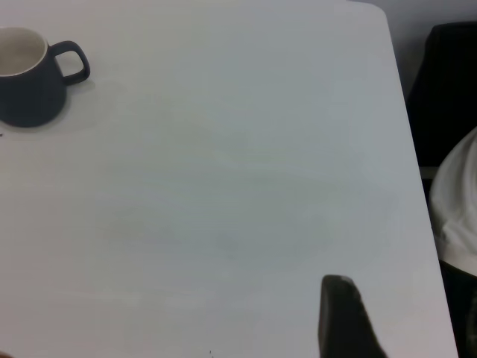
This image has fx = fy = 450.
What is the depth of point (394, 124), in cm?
60.9
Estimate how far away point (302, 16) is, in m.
0.705
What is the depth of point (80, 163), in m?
0.535
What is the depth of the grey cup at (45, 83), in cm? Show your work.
Real size ≈ 10.1 cm
Edge pixels: (45, 39), (45, 124)
Size in the image = 124 − 39 = 85 px
Distance = focal length × real size / size in the image = 450 × 10.1 / 85 = 53.5 cm
